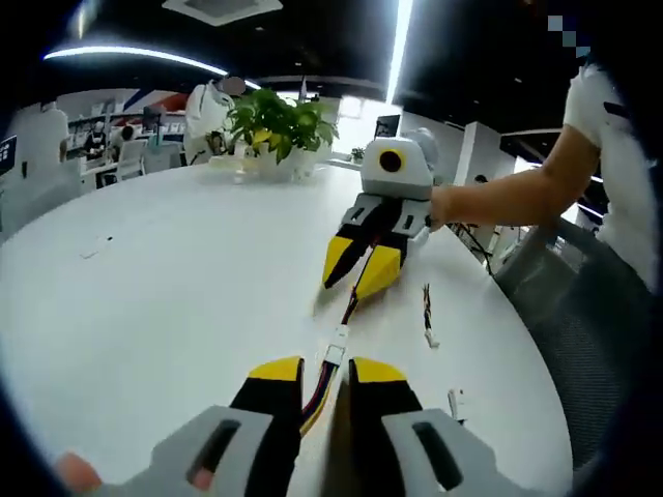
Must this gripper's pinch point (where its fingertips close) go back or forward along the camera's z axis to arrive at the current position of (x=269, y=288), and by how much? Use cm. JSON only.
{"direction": "forward", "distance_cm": 7.0}

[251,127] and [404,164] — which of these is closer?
[404,164]

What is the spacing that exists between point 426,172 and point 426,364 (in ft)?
0.569

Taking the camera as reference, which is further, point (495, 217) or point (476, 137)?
point (476, 137)

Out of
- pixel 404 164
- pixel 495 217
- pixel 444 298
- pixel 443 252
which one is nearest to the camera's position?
pixel 404 164

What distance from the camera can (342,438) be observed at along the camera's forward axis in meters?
0.087

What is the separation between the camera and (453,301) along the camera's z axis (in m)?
0.225

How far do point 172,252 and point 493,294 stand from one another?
439 millimetres

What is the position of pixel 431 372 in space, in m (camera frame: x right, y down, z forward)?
(0.076, 0.086, 0.135)

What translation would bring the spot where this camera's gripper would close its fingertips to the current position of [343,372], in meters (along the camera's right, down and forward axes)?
(0.012, 0.025, 0.006)

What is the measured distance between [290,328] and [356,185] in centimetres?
80.6

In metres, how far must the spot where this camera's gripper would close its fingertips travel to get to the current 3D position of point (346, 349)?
0.032

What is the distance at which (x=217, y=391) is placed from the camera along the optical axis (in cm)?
9.7

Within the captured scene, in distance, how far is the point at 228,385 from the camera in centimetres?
10.3

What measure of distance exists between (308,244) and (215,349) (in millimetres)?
190

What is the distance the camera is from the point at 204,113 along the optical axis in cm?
105.5

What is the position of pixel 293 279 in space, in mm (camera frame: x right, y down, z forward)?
(-36, 22, 215)

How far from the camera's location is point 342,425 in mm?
95

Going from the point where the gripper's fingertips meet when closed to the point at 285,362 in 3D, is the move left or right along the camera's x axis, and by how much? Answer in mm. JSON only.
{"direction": "left", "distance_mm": 19}

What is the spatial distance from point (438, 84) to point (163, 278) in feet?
16.862

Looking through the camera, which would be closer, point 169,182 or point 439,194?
point 439,194

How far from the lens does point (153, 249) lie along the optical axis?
20.8 centimetres

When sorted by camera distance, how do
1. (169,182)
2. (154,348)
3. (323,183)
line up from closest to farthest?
(154,348) → (169,182) → (323,183)

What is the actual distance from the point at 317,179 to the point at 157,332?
82.7 centimetres

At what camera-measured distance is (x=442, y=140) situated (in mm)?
4282

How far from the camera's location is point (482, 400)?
0.108m

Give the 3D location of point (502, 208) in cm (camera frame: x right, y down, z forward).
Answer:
(25.5, -7.1, 24.1)
